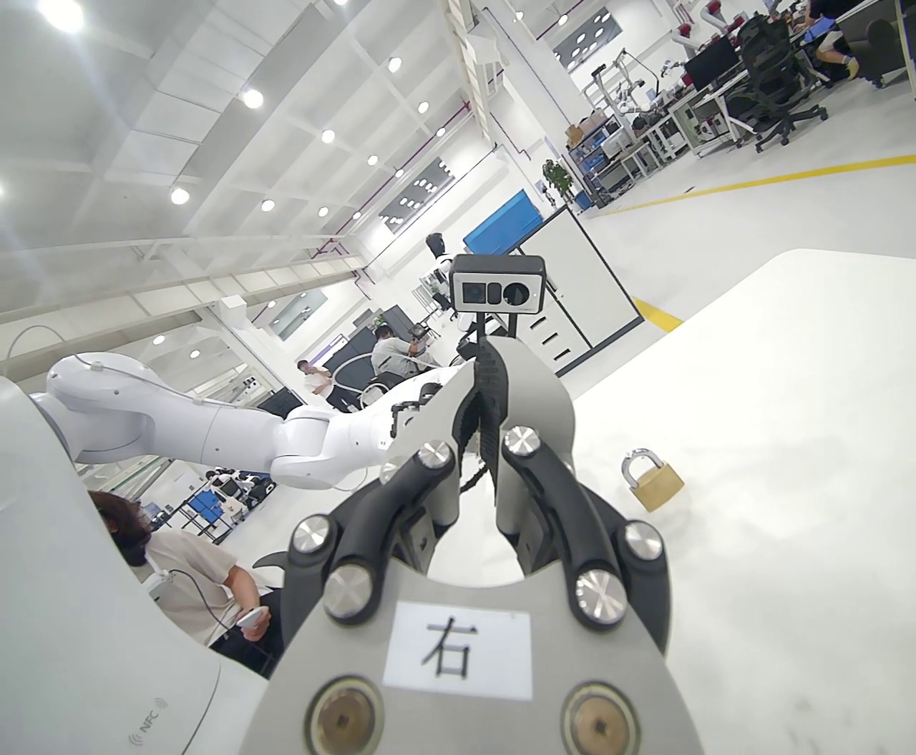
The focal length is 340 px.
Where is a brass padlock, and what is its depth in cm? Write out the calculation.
Pixel: (660, 483)
Opposite edges: (631, 491), (666, 462)
Size in pixels = √((666 − 631)² + (491 − 462)²) = 45 px
Real size ≈ 4.2 cm
Depth = focal length × real size ÷ size in pixels = 340 × 4.2 ÷ 45 = 31.7 cm
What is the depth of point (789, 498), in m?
0.242
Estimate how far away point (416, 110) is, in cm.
500.3
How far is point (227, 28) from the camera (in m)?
2.354
